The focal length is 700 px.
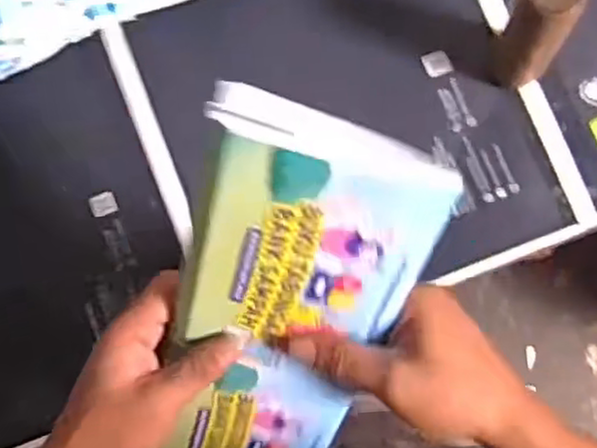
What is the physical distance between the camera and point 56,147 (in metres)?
0.568

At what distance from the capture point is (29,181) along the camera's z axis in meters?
0.569

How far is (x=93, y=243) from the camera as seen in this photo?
555 mm

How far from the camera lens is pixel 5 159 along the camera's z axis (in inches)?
22.65

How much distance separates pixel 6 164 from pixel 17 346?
5.86 inches

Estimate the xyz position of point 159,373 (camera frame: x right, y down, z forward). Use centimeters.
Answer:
(-7.8, 8.5, 38.6)

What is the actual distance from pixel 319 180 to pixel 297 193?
1.3cm

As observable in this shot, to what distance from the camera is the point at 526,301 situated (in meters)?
1.251

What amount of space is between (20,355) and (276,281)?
29.3 centimetres

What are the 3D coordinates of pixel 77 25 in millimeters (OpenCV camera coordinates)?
(-174, -154, 566)

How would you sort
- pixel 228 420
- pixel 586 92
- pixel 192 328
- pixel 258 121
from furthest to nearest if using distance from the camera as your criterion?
pixel 586 92
pixel 228 420
pixel 192 328
pixel 258 121

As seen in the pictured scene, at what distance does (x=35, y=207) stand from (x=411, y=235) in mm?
353

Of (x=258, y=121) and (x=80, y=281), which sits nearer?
(x=258, y=121)

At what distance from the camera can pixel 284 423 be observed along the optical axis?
43.1 centimetres

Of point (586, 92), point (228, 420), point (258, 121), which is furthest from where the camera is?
point (586, 92)

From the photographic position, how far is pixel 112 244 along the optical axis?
0.554 meters

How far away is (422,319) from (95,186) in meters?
0.310

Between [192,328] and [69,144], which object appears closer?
[192,328]

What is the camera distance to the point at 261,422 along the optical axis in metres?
0.430

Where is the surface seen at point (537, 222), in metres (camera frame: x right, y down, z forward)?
(0.178, 0.001, 0.526)

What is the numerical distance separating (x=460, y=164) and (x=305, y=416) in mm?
230

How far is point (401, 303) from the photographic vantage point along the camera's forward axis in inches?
14.28
